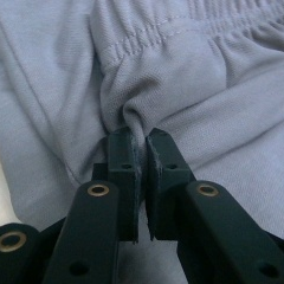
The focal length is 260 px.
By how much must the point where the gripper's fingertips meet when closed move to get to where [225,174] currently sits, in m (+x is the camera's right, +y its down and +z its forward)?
(0.038, 0.008, 0.002)

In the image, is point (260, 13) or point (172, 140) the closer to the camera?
point (172, 140)

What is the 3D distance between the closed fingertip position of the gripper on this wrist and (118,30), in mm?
60

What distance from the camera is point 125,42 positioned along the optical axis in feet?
0.379

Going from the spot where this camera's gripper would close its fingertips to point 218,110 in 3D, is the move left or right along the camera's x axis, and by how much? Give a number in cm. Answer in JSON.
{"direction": "right", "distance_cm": 3.6}

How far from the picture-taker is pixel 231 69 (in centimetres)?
13.3

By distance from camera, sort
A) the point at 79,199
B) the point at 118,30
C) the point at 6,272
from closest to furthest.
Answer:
1. the point at 6,272
2. the point at 79,199
3. the point at 118,30

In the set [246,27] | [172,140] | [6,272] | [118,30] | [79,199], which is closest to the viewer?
[6,272]

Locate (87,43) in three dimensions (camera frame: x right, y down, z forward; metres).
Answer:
(-0.025, -0.047, 0.118)

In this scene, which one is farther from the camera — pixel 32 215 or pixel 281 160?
pixel 281 160

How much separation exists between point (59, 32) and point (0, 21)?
2.9cm

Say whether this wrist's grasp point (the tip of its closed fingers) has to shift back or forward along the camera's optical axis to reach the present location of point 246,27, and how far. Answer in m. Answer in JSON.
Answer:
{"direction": "forward", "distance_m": 0.037}

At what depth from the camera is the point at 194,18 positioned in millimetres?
145

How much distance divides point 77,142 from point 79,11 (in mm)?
77

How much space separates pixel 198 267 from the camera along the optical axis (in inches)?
2.64

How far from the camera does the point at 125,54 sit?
114mm

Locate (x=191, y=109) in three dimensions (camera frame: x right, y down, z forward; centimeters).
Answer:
(2.0, -1.4, 11.2)

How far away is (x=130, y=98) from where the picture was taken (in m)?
0.103

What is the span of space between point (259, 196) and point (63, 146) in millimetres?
85

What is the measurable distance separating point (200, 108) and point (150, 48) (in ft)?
0.116

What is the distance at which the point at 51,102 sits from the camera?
3.83 inches

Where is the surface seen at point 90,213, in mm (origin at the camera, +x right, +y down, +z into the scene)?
(-13, 18, 62)

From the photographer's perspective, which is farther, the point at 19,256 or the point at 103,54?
the point at 103,54

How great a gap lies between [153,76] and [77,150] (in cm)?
4.3

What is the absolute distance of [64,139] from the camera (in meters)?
0.092

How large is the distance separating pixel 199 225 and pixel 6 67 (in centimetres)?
9.9

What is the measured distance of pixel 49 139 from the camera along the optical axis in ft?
0.306
